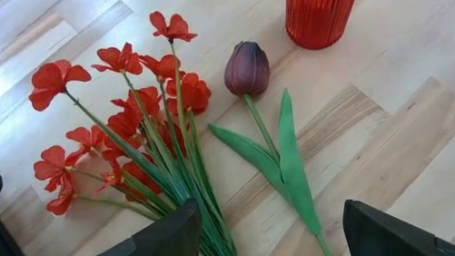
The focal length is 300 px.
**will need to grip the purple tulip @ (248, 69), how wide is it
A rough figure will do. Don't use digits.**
three centimetres

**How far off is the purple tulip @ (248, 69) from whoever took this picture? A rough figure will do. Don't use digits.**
twenty-two centimetres

